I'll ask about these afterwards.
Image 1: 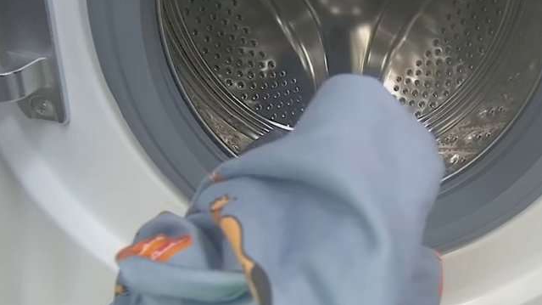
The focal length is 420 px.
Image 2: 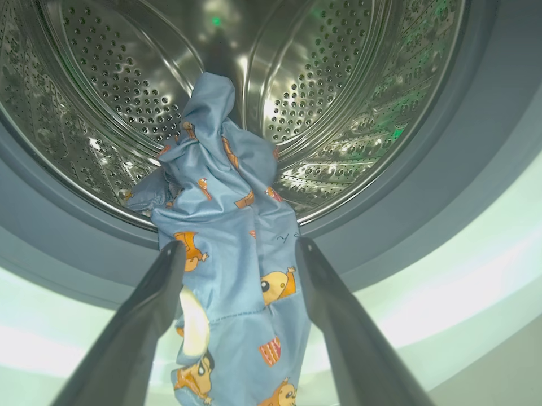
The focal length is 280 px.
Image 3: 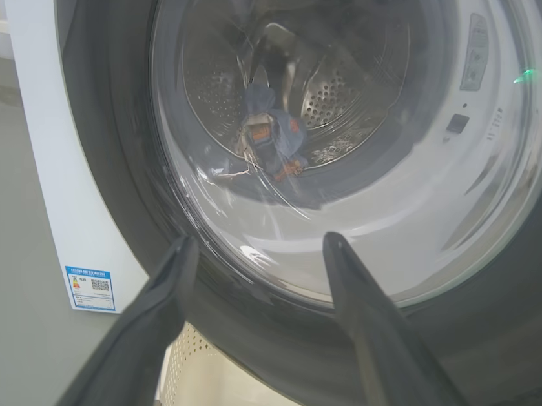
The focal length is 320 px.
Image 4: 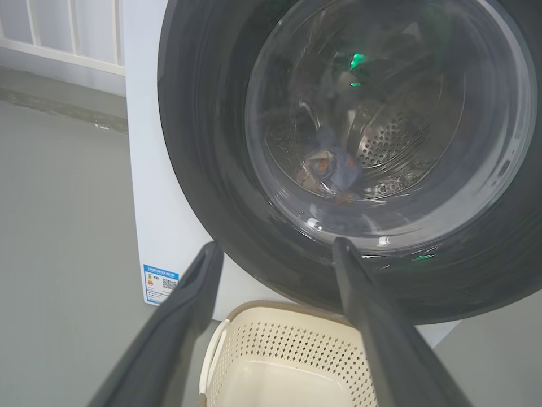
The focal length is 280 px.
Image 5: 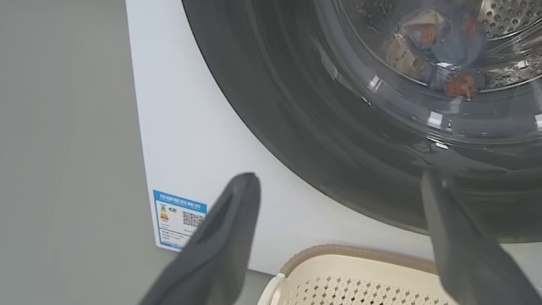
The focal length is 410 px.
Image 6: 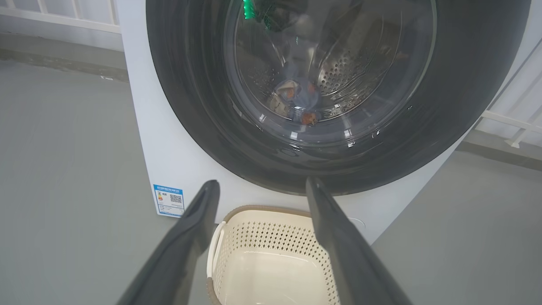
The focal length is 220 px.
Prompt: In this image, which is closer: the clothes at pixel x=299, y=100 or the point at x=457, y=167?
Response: The clothes at pixel x=299, y=100.

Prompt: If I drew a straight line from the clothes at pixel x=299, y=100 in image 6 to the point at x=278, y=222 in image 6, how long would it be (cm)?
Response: 28.2 cm.

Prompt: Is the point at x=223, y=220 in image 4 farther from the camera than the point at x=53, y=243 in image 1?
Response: Yes.

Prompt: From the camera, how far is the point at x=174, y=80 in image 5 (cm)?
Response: 40.8 cm.

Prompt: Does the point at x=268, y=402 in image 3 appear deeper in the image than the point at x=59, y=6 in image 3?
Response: Yes.

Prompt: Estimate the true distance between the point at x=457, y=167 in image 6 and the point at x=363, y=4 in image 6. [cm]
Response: 108.0 cm.

